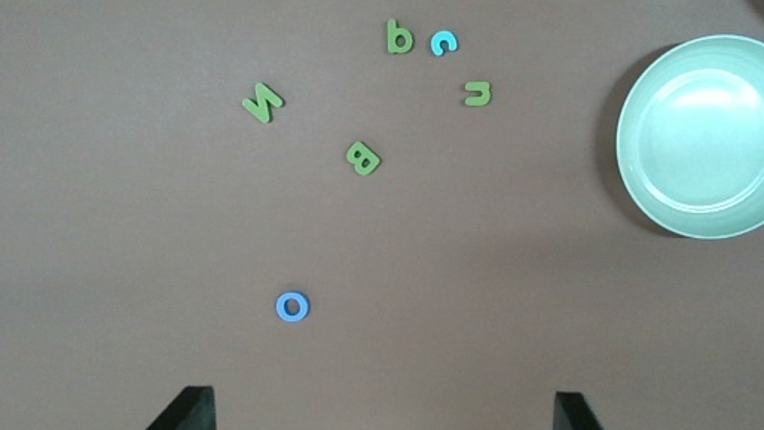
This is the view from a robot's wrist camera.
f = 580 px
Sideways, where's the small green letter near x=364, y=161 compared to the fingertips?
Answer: left by 47 mm
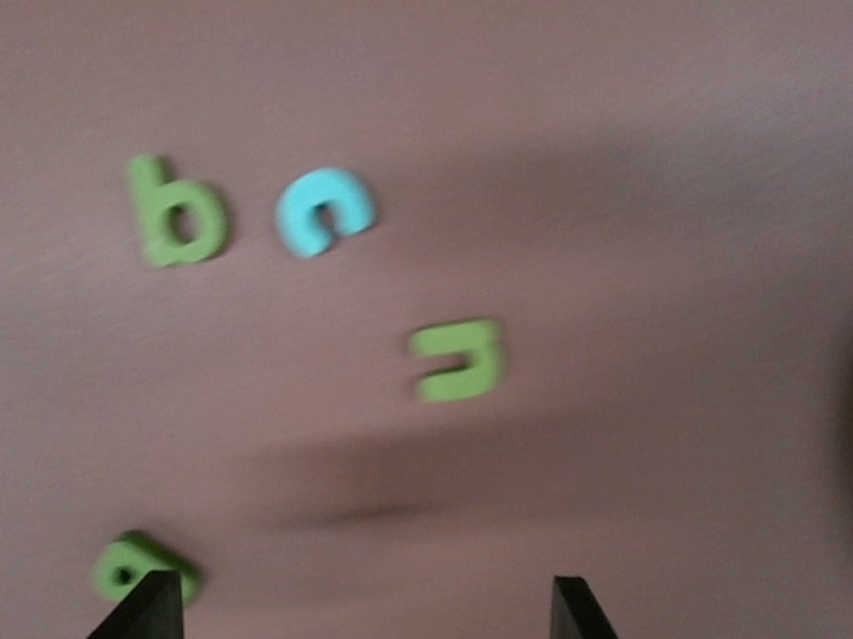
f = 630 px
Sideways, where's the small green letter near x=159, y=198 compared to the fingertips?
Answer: left by 62 mm
